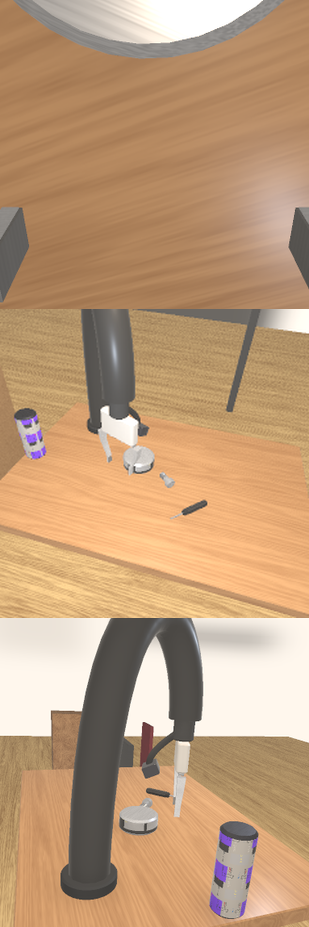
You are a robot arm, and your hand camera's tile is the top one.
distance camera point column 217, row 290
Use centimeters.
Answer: 16.1 centimeters
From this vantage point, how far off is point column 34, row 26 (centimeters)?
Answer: 11.9 centimeters
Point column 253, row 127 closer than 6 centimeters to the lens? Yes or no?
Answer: no
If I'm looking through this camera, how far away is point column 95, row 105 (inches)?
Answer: 5.1 inches
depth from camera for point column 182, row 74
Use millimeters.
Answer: 124 millimeters
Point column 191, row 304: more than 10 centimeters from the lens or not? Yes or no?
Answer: yes
